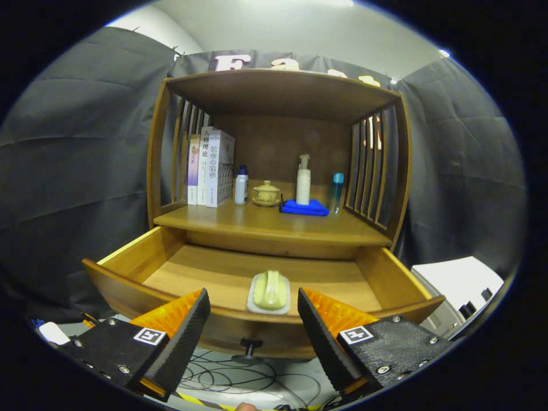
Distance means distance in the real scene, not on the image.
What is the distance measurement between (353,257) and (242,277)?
303 millimetres

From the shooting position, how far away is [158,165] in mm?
345

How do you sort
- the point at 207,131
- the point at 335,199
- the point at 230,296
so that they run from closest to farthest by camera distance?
the point at 230,296
the point at 207,131
the point at 335,199

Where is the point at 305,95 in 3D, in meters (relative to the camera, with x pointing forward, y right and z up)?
(0.407, 0.092, 0.334)

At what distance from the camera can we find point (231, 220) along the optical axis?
1.352 ft

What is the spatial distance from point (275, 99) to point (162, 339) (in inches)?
22.95

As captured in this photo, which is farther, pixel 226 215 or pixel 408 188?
pixel 226 215

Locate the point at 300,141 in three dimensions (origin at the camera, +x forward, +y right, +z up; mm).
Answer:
(645, 102, 269)

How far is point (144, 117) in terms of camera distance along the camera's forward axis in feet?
2.497

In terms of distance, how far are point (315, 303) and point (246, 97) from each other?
551 millimetres

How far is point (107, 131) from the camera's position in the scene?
22.89 inches

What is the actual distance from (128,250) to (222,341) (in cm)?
23.0

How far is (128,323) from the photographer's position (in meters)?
0.054

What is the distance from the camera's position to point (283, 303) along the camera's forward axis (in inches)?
10.40

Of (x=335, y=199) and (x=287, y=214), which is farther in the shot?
(x=335, y=199)

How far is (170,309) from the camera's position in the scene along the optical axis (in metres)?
0.091

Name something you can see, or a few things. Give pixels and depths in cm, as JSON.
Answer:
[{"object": "pump bottle", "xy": [303, 180], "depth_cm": 58.9}, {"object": "wooden drawer", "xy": [167, 265], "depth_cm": 36.1}, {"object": "small white bottle", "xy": [241, 186], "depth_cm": 55.5}, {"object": "blue cloth", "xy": [305, 208], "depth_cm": 52.4}, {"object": "lidded ceramic pot", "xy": [266, 194], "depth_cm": 56.0}, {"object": "countertop stand books", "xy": [212, 167], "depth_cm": 48.9}]

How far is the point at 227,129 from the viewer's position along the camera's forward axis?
636 millimetres
